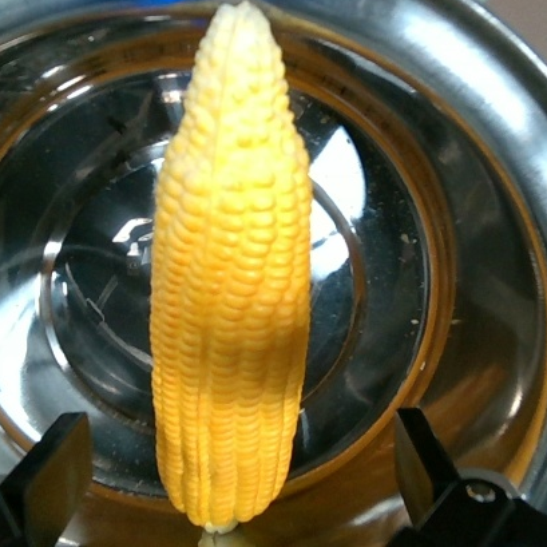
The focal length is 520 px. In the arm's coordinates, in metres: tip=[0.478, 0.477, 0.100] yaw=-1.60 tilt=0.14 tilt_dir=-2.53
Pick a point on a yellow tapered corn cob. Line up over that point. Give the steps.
Yellow tapered corn cob: at (232, 229)
Going straight down, the gripper lands at: (244, 416)
Error right in the picture: about -0.003 m
Error up in the picture: about 0.066 m
Picture right, in the arm's axes = (cos(yaw), sin(yaw)) = (cos(-1.60), sin(-1.60)) = (-0.029, -1.000)
Picture up, in the arm's axes = (-sin(yaw), cos(yaw)) = (1.000, -0.029)
Move = error right * picture right + error up * picture up = -0.003 * (-0.029, -1.000) + 0.066 * (1.000, -0.029) = (0.066, 0.001) m
New position = tip + move = (0.478, 0.477) + (0.066, 0.001) = (0.544, 0.478) m
Distance to move = sqrt(0.066^2 + 0.001^2) = 0.066 m
Lined up before the move (within 0.02 m)? 0.066 >= 0.02, so no
